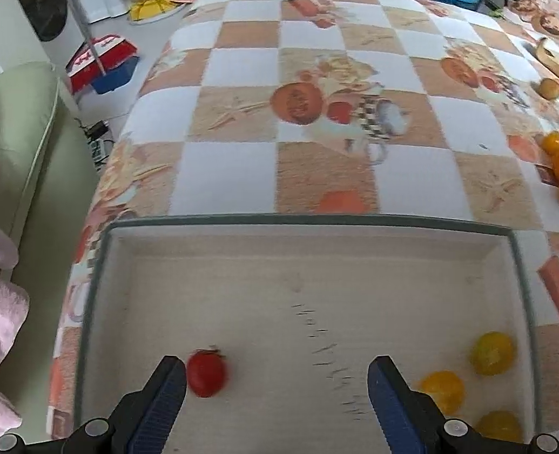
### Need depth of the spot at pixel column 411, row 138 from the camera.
22.5 cm.

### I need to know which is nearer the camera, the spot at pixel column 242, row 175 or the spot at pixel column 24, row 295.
The spot at pixel column 242, row 175 is closer to the camera.

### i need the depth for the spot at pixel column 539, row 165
Roughly 21.3 cm from the viewpoint.

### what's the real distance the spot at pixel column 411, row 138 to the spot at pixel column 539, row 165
Roughly 12.0 cm in a straight line.

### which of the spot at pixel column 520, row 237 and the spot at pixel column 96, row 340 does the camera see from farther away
The spot at pixel column 520, row 237, I'd say.

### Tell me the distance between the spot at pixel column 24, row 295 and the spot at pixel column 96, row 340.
30.3 cm or so.

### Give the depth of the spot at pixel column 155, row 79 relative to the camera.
It's about 26.9 cm away.

